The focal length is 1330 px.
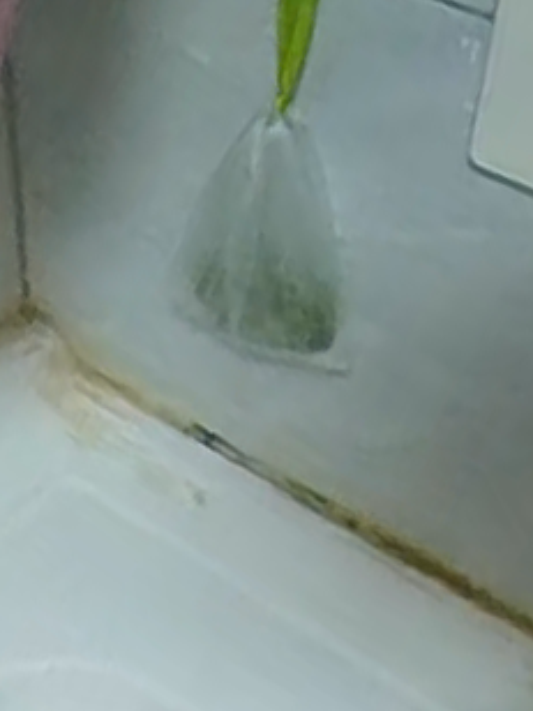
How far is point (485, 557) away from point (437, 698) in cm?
7.1

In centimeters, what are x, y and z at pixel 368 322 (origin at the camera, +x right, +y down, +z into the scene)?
(4.6, -1.5, 59.9)

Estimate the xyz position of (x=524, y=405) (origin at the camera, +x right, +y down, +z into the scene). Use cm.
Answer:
(11.1, 2.1, 57.2)

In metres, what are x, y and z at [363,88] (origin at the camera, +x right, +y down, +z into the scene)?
(0.038, -0.105, 0.522)

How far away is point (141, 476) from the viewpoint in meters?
0.719

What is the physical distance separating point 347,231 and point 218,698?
24.0 cm

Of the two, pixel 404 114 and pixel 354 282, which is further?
pixel 354 282

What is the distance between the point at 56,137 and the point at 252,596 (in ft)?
0.827

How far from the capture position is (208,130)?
1.968 ft

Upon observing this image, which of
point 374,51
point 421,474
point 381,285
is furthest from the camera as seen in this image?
point 421,474

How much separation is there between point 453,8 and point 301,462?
283mm

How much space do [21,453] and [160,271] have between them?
0.130 m

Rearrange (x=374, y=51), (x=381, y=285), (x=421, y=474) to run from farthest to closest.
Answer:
(x=421, y=474) > (x=381, y=285) > (x=374, y=51)

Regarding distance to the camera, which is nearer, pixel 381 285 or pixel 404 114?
pixel 404 114

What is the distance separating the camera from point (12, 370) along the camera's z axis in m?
0.728

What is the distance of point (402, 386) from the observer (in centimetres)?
61.3

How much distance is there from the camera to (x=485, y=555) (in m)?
0.648

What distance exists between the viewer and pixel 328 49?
520 mm

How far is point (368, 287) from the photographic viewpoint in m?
0.582

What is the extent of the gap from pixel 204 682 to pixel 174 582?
5.6 cm

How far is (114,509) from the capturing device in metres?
0.711

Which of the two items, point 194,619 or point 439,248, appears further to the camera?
point 194,619

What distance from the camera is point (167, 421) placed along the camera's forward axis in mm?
741
